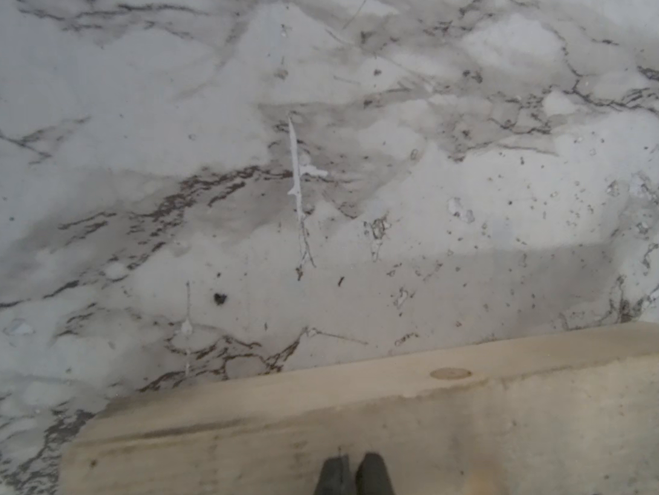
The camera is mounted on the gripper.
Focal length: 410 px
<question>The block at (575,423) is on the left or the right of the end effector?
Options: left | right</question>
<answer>right</answer>
